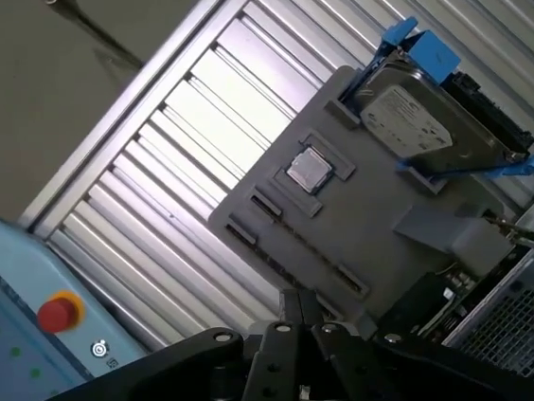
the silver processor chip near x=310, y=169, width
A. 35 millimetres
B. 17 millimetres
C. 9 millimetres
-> A.
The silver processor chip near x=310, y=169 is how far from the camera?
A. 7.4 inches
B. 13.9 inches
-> B.
